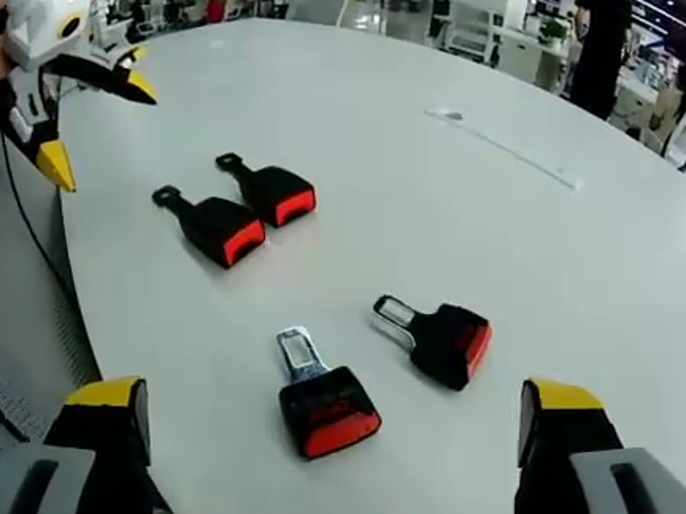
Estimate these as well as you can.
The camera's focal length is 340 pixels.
Taking pixel (404,243) as the reference, how far behind it is pixel (118,108) in depth? Estimated 248 millimeters.
Tell me how far into the scene pixel (146,122) sits, measured from the camera. 505 millimeters.
Report the depth value at pixel (462,349). Its depth is about 214 millimeters.
